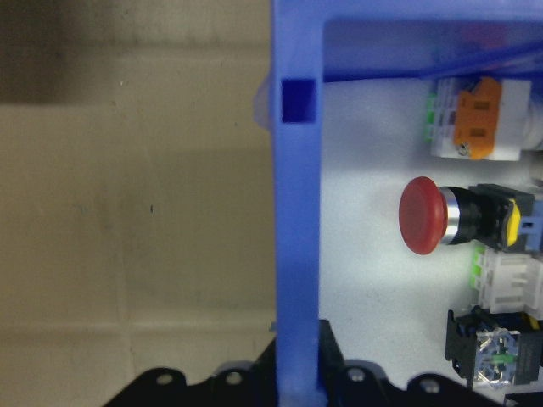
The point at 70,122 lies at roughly 31.7 cm from the camera.
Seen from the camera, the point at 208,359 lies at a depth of 36.7 cm.
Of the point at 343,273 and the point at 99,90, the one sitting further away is the point at 99,90.
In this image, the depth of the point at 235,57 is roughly 31.0 cm.
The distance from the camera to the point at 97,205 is 33.3 cm.
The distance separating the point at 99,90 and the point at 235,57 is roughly 11.1 cm.
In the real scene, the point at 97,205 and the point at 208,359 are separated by 17.3 cm, point to point.
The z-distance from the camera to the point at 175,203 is 33.4 cm.
